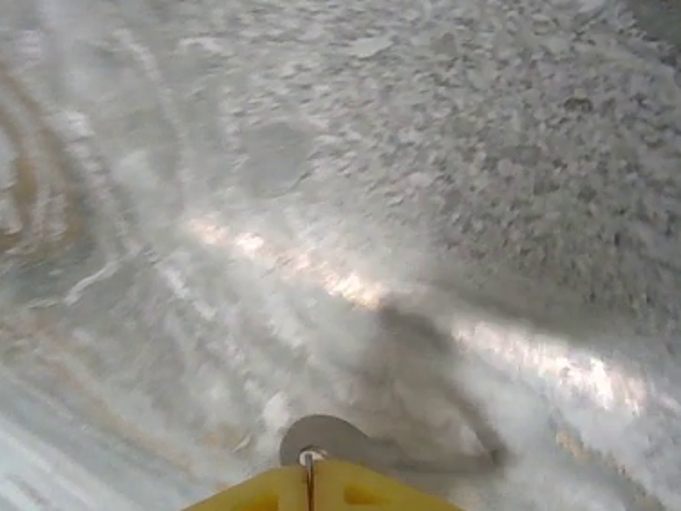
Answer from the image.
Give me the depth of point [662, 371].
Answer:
4.1 in.
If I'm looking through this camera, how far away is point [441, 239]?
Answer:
4.2 in.
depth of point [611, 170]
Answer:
3.7 in.
